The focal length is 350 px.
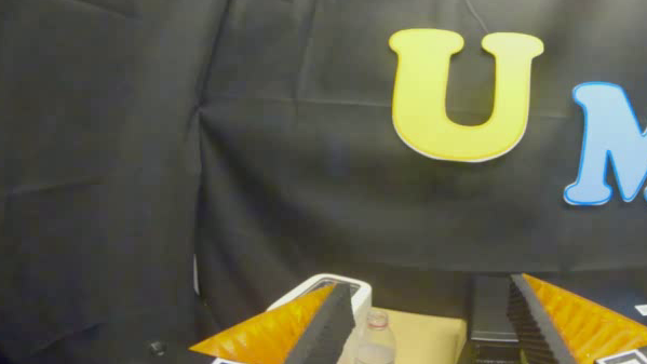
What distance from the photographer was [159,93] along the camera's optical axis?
75.2cm

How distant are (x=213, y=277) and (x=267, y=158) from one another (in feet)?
1.547

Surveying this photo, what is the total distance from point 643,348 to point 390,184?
74.2 cm

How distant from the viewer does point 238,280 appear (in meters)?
0.991

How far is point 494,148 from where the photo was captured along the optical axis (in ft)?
2.236

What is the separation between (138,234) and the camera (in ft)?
2.437

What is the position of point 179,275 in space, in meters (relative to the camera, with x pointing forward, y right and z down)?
(0.863, -0.405, 0.297)

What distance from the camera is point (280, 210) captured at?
0.906 meters

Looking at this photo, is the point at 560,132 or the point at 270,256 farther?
the point at 270,256

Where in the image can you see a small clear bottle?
[375,356]

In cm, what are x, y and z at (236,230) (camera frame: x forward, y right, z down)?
(95.1, -25.1, 15.8)

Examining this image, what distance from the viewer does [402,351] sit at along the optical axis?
0.662 metres

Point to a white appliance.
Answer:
[361,310]

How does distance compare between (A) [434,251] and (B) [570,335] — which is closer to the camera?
(B) [570,335]

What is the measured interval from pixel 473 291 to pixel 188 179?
2.400 ft

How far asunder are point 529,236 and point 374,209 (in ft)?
1.226

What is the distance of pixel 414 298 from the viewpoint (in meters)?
0.825

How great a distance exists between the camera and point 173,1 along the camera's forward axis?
28.14 inches

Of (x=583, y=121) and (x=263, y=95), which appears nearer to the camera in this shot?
(x=583, y=121)
